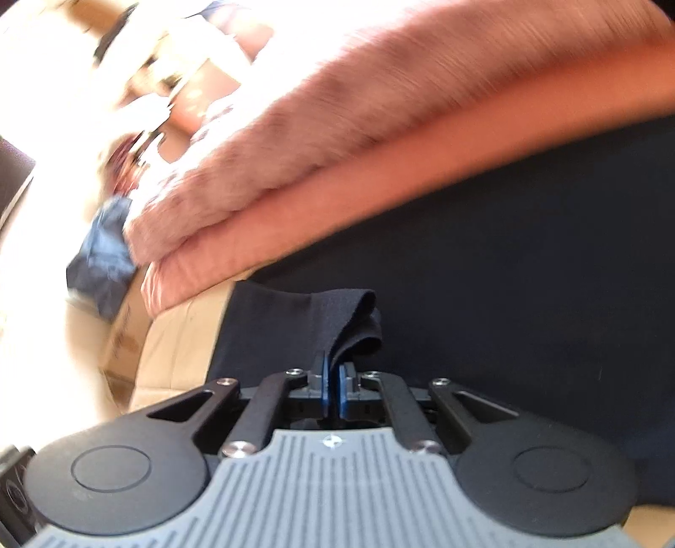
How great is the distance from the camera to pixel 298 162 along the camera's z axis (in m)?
0.314

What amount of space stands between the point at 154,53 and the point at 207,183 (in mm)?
1576

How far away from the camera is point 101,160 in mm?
1067

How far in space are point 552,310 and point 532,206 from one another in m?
0.074

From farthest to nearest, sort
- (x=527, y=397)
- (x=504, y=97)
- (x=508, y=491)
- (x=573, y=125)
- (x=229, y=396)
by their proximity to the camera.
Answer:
(x=504, y=97)
(x=573, y=125)
(x=527, y=397)
(x=229, y=396)
(x=508, y=491)

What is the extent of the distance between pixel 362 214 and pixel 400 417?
9.18 inches

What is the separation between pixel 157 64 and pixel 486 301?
192.2 centimetres

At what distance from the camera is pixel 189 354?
401 mm

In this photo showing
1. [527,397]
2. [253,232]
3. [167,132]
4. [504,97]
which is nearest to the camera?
[527,397]

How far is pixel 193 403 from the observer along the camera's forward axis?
0.071 metres

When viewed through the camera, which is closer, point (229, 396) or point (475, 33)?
point (229, 396)

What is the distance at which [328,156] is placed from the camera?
0.998ft

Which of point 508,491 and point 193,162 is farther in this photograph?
point 193,162

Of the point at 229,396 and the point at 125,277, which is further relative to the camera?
the point at 125,277

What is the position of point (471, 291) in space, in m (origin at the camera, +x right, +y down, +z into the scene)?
(0.085, 0.006, 0.181)

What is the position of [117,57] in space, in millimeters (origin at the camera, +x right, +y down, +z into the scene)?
(-1158, -1197, 1015)

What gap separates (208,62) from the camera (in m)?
1.254

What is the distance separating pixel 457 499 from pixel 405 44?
30.5 centimetres

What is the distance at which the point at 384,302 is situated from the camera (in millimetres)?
221

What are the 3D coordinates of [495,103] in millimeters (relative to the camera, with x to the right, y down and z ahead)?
(143, -159, 216)

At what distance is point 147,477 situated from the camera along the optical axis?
1.58 inches

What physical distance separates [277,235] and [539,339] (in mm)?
290

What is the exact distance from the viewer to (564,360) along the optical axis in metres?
0.125
